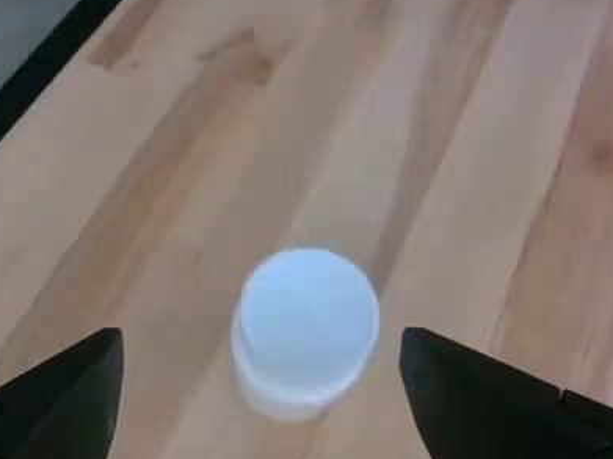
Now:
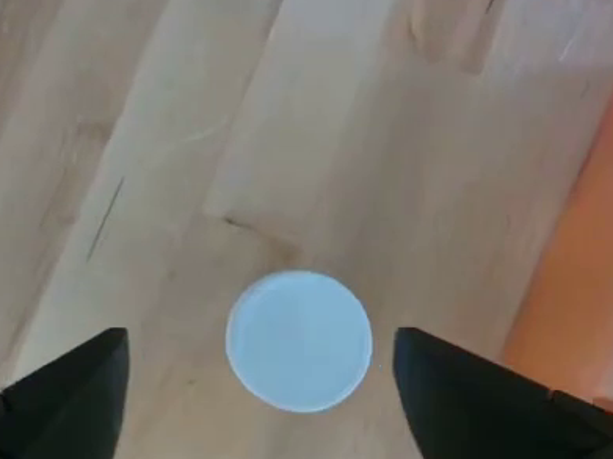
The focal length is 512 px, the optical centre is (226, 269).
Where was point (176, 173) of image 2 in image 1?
out of view
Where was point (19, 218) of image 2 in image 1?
out of view
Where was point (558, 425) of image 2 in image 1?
on the gripper
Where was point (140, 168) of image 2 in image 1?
out of view
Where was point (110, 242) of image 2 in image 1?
out of view
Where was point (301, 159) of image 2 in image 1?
out of view
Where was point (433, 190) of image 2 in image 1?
out of view
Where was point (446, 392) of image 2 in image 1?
on the gripper
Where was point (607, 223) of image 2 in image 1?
out of view
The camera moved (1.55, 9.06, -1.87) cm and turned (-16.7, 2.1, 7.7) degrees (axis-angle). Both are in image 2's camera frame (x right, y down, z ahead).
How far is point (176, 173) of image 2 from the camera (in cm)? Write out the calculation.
In image 1: out of view, so can't triangulate
Depth ≈ 20.8 cm
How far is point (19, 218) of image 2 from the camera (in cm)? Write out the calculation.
In image 1: out of view, so can't triangulate
Depth ≈ 20.8 cm
